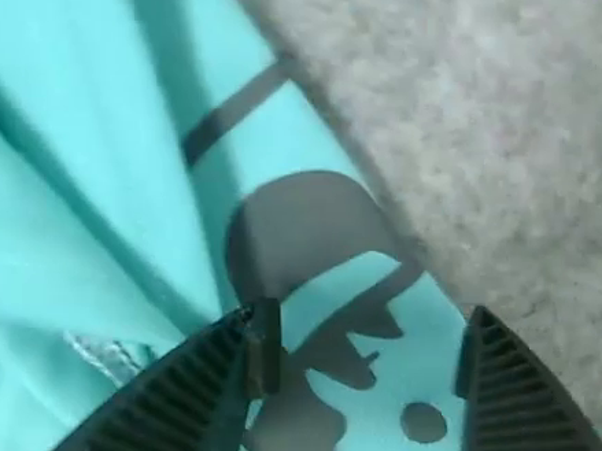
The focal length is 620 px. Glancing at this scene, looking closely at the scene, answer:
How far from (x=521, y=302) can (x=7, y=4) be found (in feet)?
0.406

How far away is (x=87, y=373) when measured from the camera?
136 millimetres

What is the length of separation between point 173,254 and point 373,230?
0.143ft

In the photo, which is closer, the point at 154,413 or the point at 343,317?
the point at 154,413

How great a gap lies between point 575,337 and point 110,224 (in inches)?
4.29

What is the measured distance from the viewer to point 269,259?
0.139 meters

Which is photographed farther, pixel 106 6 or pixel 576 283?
pixel 576 283

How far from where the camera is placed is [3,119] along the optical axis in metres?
0.123

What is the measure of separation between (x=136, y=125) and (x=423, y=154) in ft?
0.197

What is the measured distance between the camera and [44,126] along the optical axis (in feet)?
0.397

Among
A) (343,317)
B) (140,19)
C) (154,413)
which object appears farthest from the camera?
(343,317)

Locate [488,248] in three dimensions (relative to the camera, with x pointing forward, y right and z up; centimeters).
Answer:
(14.0, 4.3, -0.5)

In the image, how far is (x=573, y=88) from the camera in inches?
5.19

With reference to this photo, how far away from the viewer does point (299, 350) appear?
0.473ft

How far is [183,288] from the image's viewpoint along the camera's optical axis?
0.129m

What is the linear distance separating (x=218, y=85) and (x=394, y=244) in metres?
0.051

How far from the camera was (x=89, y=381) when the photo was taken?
136 mm

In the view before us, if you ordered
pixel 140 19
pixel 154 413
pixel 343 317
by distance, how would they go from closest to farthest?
pixel 154 413, pixel 140 19, pixel 343 317

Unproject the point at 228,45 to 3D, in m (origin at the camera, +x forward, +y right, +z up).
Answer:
(0.126, -0.015, 0.036)

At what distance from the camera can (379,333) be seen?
144 millimetres

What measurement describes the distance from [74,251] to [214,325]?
0.033m

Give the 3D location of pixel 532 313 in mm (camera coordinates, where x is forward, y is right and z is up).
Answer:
(144, 55, -21)

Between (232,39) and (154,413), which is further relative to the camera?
(232,39)
